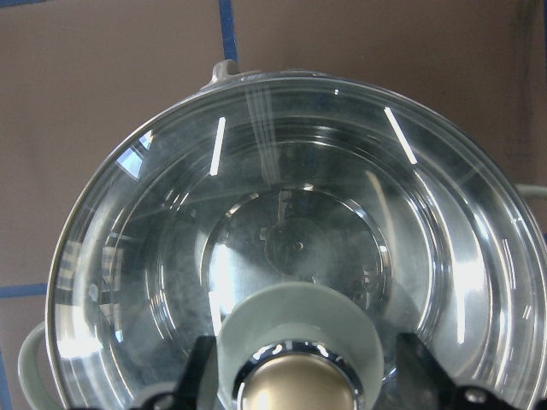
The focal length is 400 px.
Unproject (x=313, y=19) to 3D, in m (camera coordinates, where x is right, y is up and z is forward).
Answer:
(0.026, 0.139, 0.299)

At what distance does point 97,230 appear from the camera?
193mm

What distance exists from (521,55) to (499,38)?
21mm

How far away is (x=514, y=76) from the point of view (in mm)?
295

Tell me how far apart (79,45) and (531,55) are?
34.6cm

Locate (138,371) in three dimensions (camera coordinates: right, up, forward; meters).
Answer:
(-0.077, -0.093, 0.215)

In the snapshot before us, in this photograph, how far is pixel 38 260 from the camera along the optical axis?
1.094 feet

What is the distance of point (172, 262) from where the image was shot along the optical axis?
0.244m

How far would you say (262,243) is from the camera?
259 millimetres

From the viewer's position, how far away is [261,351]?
13.4cm

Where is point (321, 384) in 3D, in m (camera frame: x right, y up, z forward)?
(0.014, -0.059, 0.128)

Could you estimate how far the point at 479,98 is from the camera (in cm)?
29.8

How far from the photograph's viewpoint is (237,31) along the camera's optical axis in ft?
0.994

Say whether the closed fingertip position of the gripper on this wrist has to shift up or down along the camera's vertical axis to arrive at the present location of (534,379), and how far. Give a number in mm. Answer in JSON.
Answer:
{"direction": "down", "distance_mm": 21}

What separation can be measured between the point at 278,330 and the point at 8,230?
0.300 meters

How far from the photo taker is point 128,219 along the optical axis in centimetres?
20.5

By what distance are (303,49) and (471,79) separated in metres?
0.128

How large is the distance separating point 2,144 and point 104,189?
0.204 m

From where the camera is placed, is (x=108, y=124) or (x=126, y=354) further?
(x=108, y=124)

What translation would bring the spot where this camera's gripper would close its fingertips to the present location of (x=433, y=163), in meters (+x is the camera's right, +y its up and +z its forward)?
(0.062, 0.078, 0.026)

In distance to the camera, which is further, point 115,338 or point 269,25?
point 269,25

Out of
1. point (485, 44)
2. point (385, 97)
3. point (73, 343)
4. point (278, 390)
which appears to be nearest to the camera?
point (278, 390)

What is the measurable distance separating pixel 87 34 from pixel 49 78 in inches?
1.83

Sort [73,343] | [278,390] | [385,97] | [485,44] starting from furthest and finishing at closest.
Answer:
[485,44], [73,343], [385,97], [278,390]

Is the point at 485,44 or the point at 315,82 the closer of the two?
the point at 315,82

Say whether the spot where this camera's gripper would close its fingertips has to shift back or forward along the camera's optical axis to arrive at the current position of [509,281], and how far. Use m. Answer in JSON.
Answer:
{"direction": "forward", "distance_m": 0.027}

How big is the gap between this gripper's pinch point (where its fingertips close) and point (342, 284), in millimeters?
107
